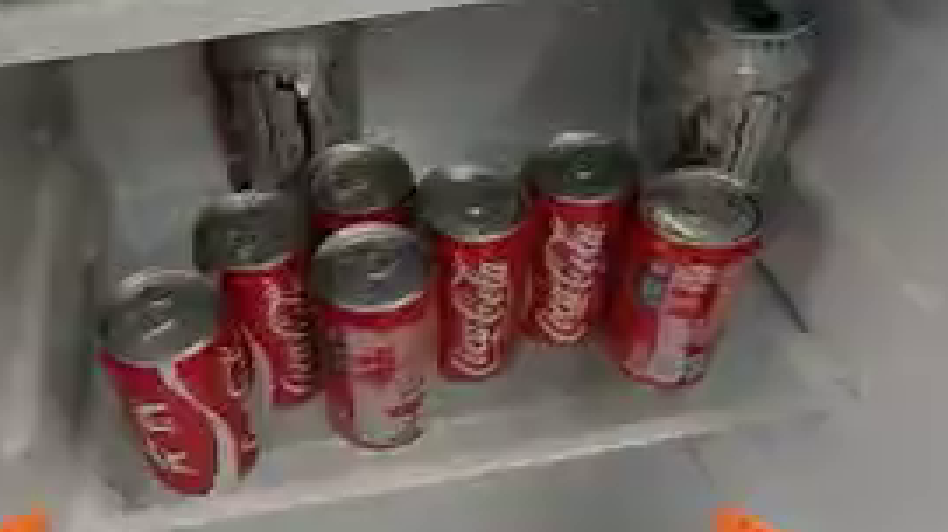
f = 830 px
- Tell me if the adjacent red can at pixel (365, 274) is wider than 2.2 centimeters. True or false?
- true
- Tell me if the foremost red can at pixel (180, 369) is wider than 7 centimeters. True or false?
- false
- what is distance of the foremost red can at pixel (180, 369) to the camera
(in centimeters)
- 33.6 centimeters
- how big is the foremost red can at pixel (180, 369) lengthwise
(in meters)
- 0.108 meters
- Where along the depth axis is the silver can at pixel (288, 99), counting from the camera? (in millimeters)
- 421 millimeters
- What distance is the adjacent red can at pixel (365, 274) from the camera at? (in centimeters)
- 35.7 centimeters
